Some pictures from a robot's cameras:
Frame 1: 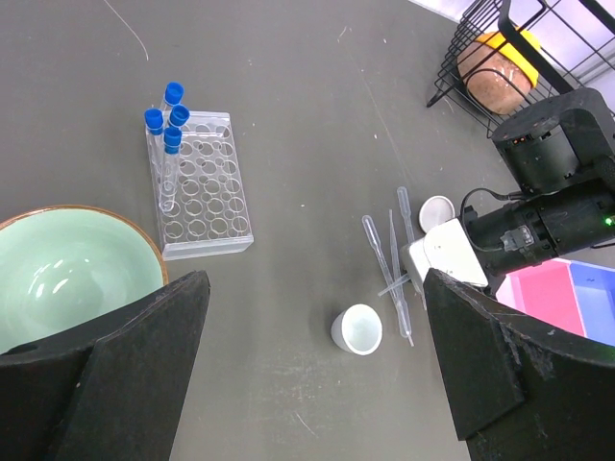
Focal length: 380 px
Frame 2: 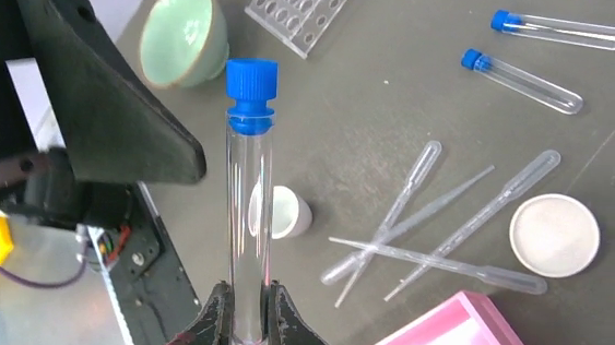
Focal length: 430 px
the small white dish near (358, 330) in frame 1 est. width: 1.9 inches
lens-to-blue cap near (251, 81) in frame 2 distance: 3.9 inches
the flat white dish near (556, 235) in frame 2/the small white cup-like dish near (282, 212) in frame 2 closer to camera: the flat white dish
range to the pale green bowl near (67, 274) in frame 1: 10.9 inches
